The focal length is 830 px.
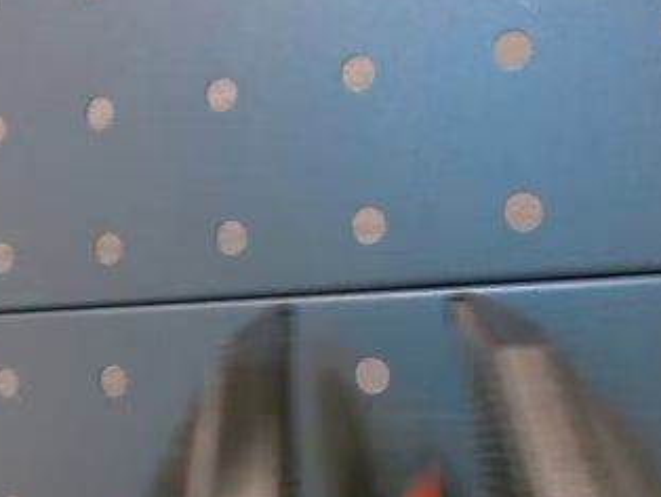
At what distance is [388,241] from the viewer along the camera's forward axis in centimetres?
18.8

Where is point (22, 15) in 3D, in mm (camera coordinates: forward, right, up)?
(231, -86, 65)

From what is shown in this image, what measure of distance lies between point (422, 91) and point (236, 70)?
0.05 metres

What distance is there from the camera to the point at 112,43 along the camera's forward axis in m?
0.22

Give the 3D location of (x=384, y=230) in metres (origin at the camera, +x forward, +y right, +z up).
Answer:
(0.188, 0.012, 0.004)

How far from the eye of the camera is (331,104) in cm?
19.5

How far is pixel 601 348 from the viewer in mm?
169

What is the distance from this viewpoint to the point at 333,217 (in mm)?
193

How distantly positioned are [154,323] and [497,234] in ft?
0.29

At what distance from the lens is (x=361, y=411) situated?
0.614 feet

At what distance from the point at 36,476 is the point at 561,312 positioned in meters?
0.14

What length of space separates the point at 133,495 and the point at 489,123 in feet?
0.41

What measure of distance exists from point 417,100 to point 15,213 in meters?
0.12

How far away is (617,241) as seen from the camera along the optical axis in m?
0.17

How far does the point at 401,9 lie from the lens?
0.624ft

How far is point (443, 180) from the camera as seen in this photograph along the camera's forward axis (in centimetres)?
18.4

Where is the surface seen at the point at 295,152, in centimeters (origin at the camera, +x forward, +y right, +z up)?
(19.8, -0.8, 2.3)

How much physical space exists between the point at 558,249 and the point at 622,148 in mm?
24
